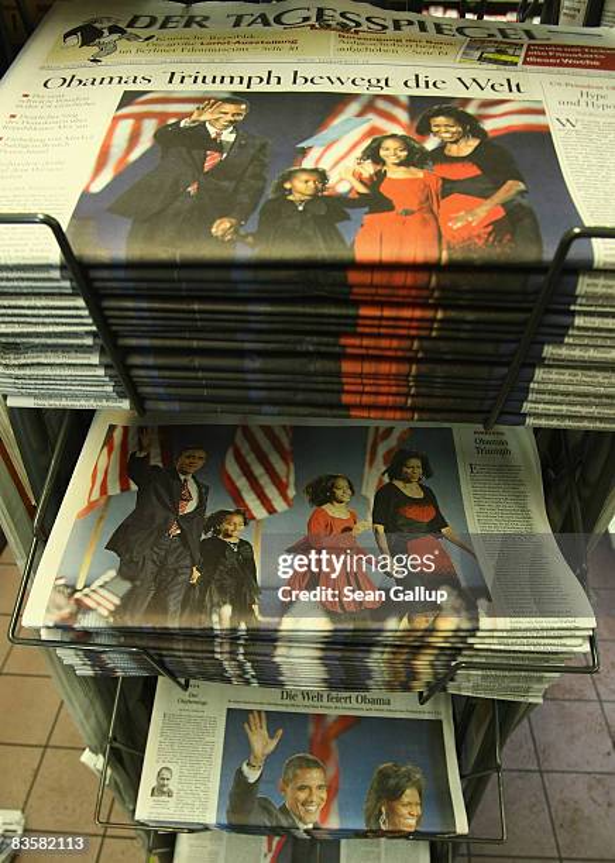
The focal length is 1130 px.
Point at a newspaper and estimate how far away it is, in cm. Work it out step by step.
Position in the image: (308, 533)
Opposite edges: (54, 525), (553, 537)
Apparent span = √((553 - 54)² + (537 - 525)²) = 499 px
Real span ≈ 38.3 cm
Depth = focal length × real span / apparent span = 1130 × 38.3 / 499 = 86.7 cm
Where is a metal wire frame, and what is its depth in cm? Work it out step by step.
Position in the image: (161, 666)
Opposite edges: (26, 568), (597, 670)
Apparent span = √((597 - 26)² + (670 - 568)²) = 580 px
Real span ≈ 45.7 cm
Depth = focal length × real span / apparent span = 1130 × 45.7 / 580 = 89.0 cm
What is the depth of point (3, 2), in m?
0.872
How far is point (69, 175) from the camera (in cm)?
73.2
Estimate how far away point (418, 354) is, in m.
0.739
